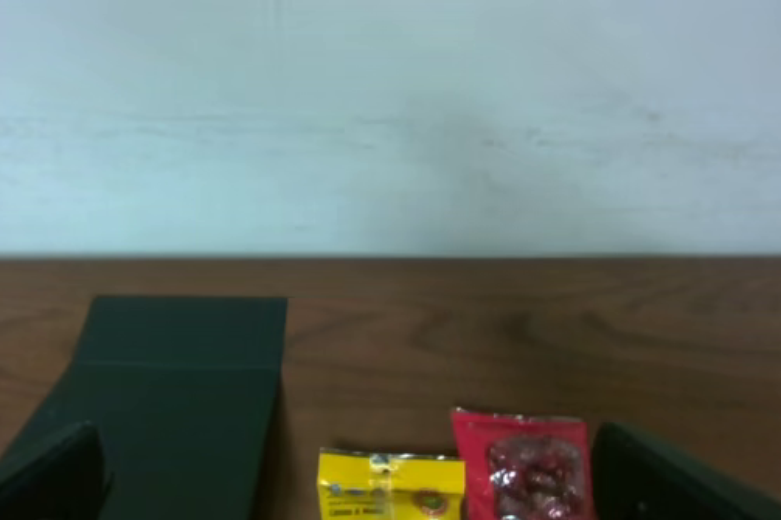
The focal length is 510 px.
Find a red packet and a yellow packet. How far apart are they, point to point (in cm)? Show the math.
Red packet: pixel (525, 452), depth ≈ 38.9 cm
Yellow packet: pixel (387, 494), depth ≈ 37.9 cm
Difference across the image ≈ 11.2 cm
Depth difference = 38.9 − 37.9 = 1.0 cm
Distance = √(difference across the image² + depth difference²) = √(11.2² + 1.0²) = 11.2 cm
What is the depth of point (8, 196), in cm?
50.5
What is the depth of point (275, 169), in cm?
47.1
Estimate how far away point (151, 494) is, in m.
0.350
